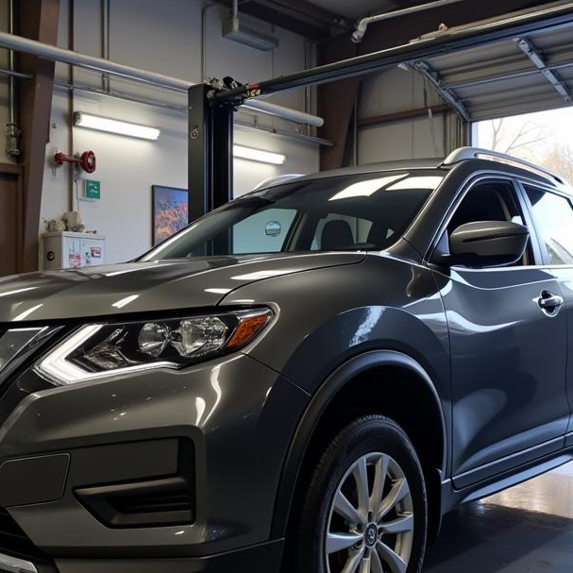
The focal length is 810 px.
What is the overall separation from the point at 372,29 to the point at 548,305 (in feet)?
24.7

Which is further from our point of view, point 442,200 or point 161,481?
point 442,200

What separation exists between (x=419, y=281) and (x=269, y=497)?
2.87 ft

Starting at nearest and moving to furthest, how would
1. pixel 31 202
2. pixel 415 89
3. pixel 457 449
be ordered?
pixel 457 449 < pixel 31 202 < pixel 415 89

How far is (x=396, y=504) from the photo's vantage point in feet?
7.25

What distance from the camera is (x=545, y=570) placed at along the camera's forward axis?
9.44ft

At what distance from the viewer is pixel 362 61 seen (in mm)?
4232

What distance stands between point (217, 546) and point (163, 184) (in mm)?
7108

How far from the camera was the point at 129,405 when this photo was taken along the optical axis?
5.66ft

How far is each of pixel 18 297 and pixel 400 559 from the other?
124 centimetres

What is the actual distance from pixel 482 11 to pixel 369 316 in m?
7.39

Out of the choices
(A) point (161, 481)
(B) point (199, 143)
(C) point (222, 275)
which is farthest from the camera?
(B) point (199, 143)

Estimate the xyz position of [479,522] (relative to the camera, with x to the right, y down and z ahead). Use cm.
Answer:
(85, 104, 352)

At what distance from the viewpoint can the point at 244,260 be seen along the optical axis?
2272mm

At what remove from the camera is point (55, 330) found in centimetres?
187

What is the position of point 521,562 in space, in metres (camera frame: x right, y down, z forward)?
(0.87, 1.02, 2.97)

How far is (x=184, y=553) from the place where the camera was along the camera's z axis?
5.52 feet

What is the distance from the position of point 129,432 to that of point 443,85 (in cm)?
704

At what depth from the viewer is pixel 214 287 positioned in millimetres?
1923

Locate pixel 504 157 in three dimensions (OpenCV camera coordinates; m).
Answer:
(0.83, -0.49, 3.14)

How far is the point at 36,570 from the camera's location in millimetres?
1722

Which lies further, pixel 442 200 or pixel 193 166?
pixel 193 166

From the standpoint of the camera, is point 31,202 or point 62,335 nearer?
point 62,335
